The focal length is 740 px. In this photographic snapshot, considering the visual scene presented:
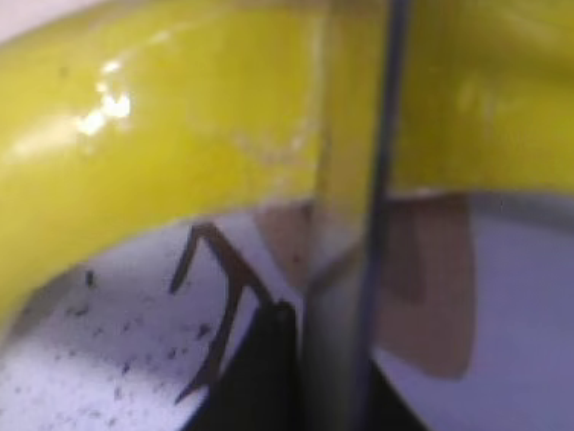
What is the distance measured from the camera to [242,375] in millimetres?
96

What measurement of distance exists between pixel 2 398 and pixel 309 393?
3.22 inches

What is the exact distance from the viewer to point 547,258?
5.66 inches

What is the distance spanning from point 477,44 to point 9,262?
76mm

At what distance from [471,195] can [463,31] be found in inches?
1.65

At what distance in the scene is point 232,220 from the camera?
14.0 cm

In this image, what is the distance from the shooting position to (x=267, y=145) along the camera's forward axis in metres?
0.107

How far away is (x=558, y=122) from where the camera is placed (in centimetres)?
10.6

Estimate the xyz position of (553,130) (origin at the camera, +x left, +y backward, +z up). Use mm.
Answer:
(-38, -106, 12)

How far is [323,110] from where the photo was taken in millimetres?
105

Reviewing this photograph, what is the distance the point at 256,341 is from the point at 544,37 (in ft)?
0.193

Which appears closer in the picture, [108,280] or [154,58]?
[154,58]

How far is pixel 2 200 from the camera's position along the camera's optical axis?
0.356ft

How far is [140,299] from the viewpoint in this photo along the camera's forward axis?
14.8 cm

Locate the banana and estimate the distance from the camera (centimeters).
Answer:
(102, 143), 10.6 centimeters

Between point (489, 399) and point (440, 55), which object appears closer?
point (440, 55)

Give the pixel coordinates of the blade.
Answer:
(352, 128)

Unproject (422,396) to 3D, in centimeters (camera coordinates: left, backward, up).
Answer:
(-2.7, -15.3, -3.6)
